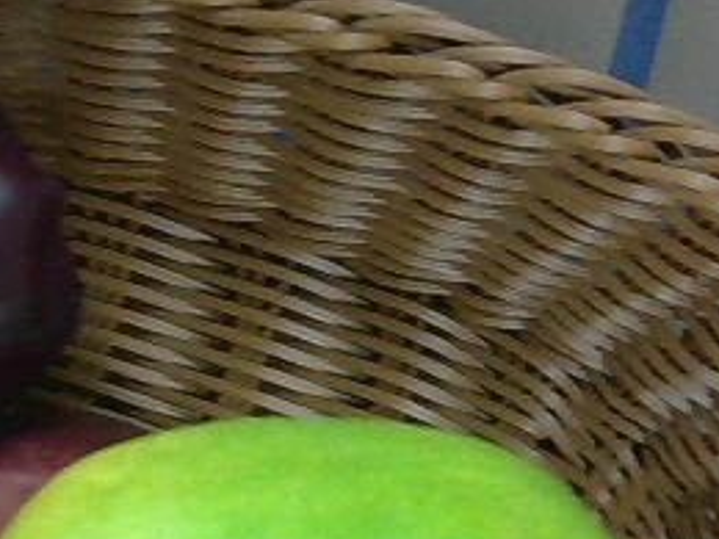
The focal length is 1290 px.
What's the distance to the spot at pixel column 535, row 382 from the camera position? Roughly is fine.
12 inches
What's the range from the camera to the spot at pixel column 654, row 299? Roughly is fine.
11 inches
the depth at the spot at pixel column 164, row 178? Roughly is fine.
11 inches
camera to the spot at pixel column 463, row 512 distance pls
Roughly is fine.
5 inches
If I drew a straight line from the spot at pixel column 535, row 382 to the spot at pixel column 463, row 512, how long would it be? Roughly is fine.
7 inches
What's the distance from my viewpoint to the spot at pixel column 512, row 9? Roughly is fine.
12 inches
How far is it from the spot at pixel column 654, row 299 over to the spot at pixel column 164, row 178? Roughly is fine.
4 inches
